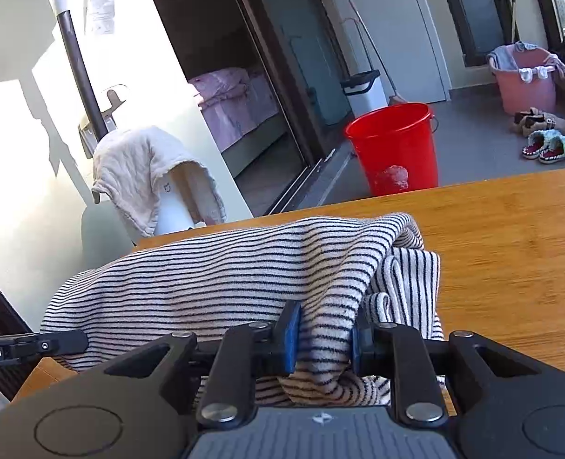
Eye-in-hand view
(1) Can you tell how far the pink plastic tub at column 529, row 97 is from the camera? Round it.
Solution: 134 cm
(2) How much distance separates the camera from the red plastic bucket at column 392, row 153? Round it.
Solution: 111 cm
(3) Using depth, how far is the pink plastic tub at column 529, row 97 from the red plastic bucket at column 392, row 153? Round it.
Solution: 100 cm
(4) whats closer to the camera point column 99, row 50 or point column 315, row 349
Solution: point column 315, row 349
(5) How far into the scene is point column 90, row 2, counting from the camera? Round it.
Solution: 39 cm
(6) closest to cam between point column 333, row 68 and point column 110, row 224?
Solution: point column 110, row 224
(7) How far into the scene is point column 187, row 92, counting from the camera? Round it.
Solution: 95 cm
